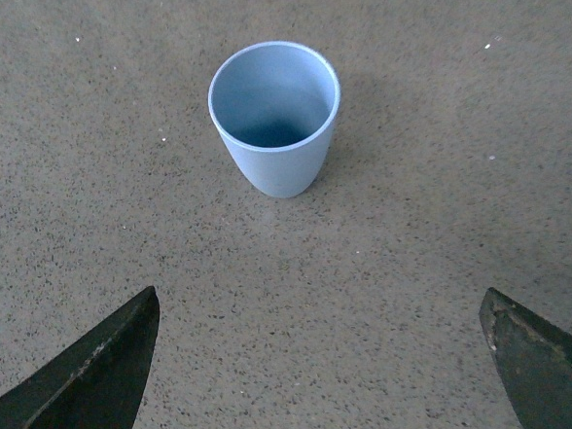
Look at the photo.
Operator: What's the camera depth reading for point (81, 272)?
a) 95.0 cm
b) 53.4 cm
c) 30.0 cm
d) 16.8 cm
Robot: c
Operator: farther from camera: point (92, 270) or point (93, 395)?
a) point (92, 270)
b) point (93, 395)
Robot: a
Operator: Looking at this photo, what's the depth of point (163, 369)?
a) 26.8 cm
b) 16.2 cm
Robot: a
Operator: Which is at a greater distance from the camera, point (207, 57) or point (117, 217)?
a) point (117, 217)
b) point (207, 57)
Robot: b
